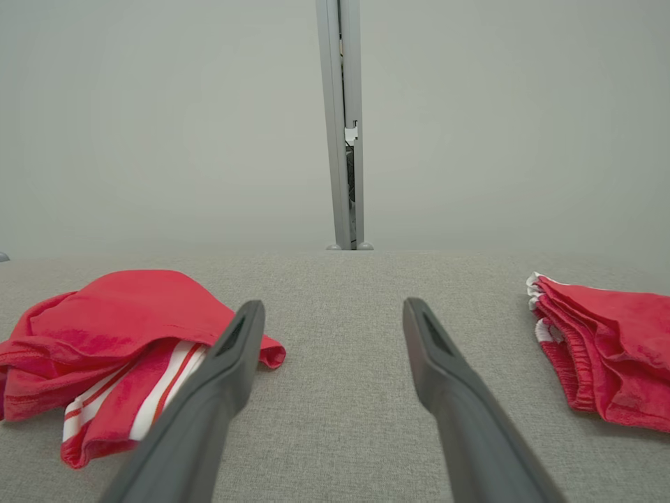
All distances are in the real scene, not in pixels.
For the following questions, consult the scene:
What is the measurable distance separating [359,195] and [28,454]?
0.65m

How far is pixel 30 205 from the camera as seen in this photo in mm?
851

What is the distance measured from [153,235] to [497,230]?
2.644 feet

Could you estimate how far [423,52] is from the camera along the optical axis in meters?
0.62

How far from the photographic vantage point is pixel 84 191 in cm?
81.6

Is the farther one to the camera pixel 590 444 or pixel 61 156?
pixel 61 156

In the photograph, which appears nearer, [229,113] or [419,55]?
[419,55]

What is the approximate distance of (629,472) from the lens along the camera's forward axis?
195 millimetres

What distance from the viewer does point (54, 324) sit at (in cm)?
21.3

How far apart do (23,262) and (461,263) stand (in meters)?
0.69

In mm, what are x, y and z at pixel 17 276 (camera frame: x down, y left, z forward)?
(37, 476, 494)

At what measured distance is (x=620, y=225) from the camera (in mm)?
706

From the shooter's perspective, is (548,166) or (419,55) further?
(548,166)

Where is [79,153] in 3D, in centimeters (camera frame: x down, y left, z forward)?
(-22.1, 57.7, 77.4)

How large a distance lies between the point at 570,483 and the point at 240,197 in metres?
0.73

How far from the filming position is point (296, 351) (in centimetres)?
29.7

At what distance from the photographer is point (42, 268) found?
517 millimetres

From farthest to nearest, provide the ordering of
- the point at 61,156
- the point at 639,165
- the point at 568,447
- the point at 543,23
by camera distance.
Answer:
1. the point at 61,156
2. the point at 639,165
3. the point at 543,23
4. the point at 568,447

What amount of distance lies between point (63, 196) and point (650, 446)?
43.22 inches

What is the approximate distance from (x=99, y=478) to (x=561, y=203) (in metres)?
0.82

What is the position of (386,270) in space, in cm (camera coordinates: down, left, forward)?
(2.5, -6.4, 43.1)

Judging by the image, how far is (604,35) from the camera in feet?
1.89

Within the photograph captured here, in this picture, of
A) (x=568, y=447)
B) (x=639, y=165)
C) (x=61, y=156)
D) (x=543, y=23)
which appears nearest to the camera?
(x=568, y=447)
